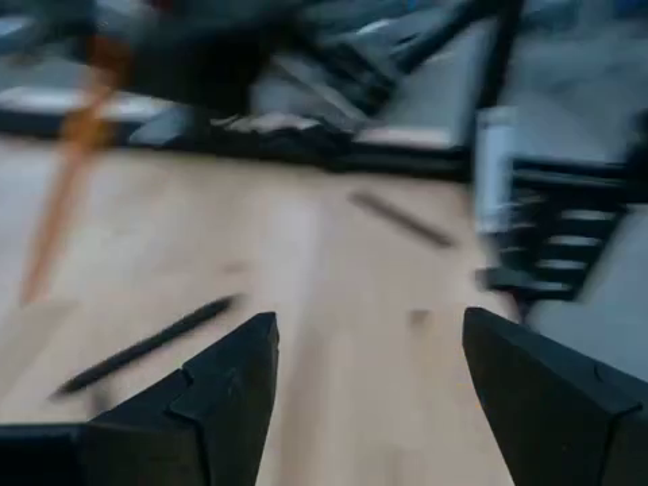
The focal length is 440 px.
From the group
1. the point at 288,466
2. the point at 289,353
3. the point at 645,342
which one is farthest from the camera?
the point at 645,342

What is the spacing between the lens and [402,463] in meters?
0.27

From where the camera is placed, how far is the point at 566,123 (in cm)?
280.8

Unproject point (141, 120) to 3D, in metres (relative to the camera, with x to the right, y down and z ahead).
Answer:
(-0.263, -0.176, 0.631)

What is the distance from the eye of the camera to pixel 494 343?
88mm

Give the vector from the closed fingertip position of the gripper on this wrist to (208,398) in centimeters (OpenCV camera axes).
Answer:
(-2.8, 0.3, -4.5)

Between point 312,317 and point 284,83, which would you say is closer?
point 284,83

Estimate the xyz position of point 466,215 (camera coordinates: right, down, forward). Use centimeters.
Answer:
(16.8, -3.3, 51.5)

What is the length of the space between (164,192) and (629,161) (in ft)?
1.96

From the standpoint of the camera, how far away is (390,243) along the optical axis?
0.46m

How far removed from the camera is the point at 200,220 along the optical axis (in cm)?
47.0

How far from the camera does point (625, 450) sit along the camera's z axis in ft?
0.18

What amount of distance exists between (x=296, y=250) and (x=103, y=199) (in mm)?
234

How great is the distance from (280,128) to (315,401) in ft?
1.40

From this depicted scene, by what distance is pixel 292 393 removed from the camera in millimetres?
306

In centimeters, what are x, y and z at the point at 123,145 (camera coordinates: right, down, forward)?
(-27.1, -13.2, 59.2)

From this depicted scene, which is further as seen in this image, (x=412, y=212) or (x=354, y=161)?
(x=354, y=161)

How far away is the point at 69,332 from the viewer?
33.6cm

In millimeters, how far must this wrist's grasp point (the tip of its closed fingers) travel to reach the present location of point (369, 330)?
256

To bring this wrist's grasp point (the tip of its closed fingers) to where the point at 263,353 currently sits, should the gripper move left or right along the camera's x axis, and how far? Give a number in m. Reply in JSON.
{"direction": "left", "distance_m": 0.023}

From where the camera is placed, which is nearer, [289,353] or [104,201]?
[289,353]

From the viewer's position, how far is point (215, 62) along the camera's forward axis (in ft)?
0.58

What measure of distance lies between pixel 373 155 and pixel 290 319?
304mm

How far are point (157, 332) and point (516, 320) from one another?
30.1 centimetres

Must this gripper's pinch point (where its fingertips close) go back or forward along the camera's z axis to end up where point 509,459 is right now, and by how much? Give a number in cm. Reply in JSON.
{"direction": "back", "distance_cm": 2.5}

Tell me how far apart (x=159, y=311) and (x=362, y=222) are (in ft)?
0.77

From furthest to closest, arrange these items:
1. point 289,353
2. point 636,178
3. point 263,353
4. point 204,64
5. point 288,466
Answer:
point 636,178 > point 289,353 > point 288,466 > point 204,64 > point 263,353
